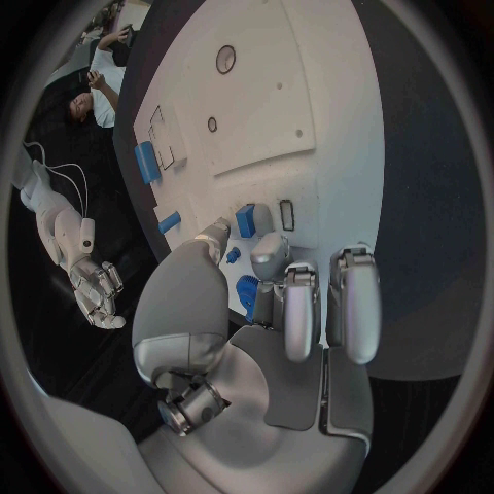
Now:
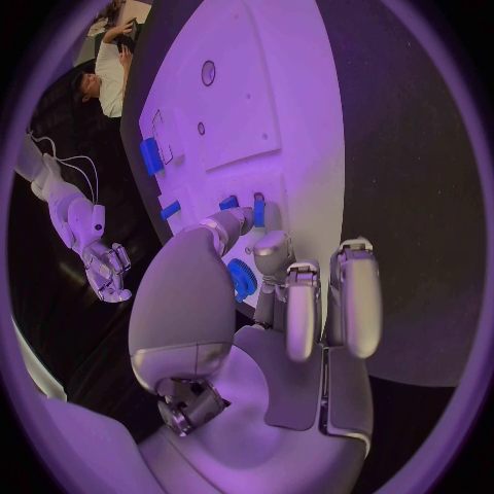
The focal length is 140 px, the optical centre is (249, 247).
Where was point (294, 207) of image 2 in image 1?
[327, 215]
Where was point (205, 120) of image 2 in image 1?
[218, 115]
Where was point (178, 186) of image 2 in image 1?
[178, 196]
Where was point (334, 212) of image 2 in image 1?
[370, 220]
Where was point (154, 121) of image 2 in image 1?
[153, 121]
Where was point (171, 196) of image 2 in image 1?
[169, 206]
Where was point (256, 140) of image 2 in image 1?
[287, 137]
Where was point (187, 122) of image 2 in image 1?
[193, 120]
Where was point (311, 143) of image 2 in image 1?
[350, 144]
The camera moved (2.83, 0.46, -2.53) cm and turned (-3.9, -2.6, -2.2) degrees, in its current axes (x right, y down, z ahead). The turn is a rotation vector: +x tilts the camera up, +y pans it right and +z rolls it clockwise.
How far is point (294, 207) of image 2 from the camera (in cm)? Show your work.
In image 1: (327, 215)
Lens distortion: too large to triangulate
Depth ≈ 12.7 cm
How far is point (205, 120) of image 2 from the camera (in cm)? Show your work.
In image 1: (218, 115)
Lens distortion: too large to triangulate
Depth ≈ 12.5 cm
